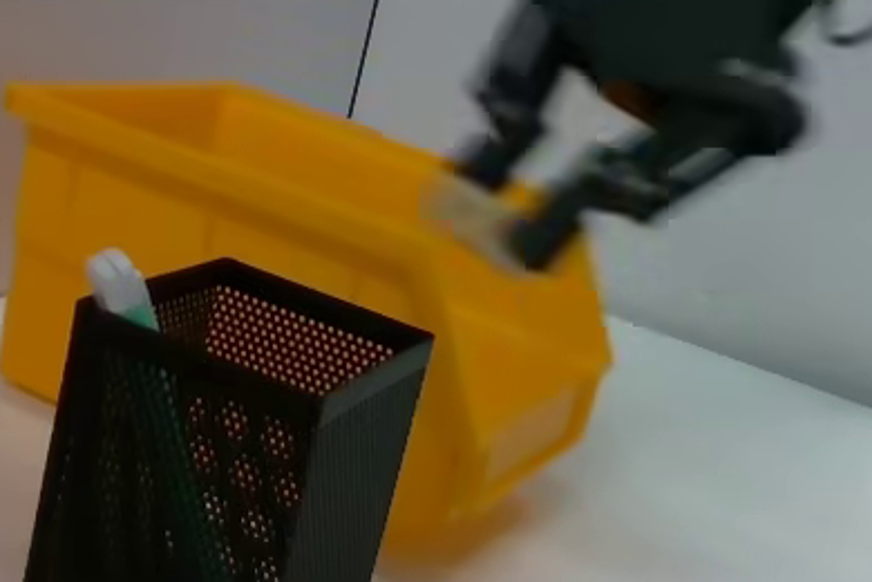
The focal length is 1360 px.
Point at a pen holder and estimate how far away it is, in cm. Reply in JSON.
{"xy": [229, 444], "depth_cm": 33.2}
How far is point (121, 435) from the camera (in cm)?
33.9
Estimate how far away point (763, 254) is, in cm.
86.9
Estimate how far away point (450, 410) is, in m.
0.447
